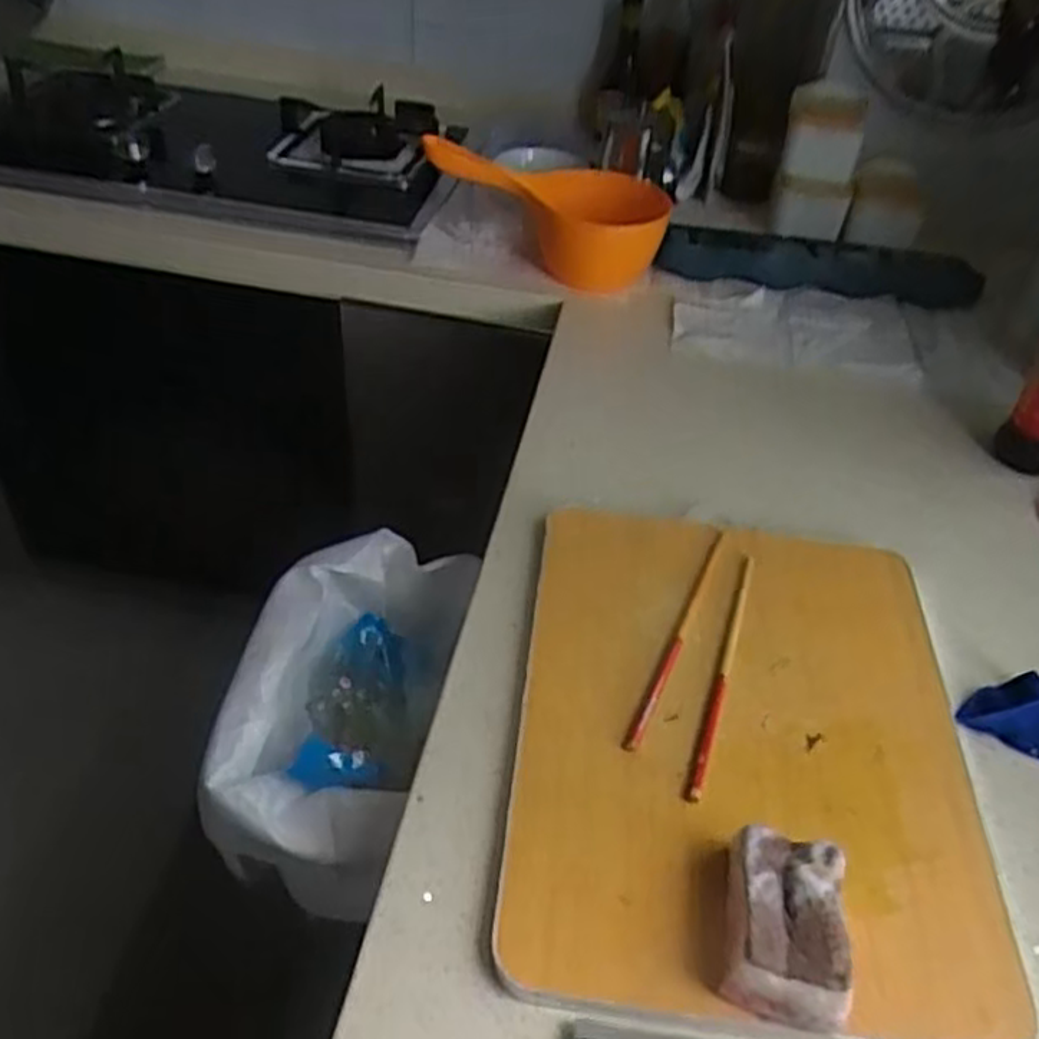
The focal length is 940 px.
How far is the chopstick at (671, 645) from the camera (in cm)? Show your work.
Opposite edges: (725, 533), (627, 751)
Physical size ≈ 17.7 cm
Size in pixels = √((725 - 627)² + (751 - 533)²) = 239 px
Distance = focal length × physical size / size in pixels = 940 × 17.7 / 239 = 69.6 cm
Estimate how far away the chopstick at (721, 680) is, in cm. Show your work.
Opposite edges: (749, 555), (690, 802)
Physical size ≈ 18.2 cm
Size in pixels = √((749 - 690)² + (802 - 555)²) = 254 px
Distance = focal length × physical size / size in pixels = 940 × 18.2 / 254 = 67.4 cm
